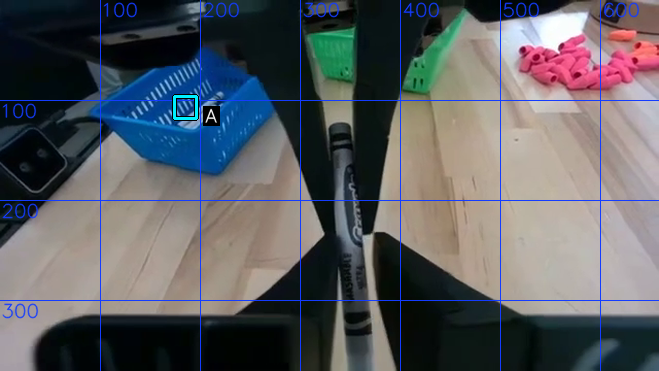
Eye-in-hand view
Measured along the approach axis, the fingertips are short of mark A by 26.1 cm.
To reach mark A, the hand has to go left.
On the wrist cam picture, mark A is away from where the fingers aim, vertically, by 1.1 cm up.
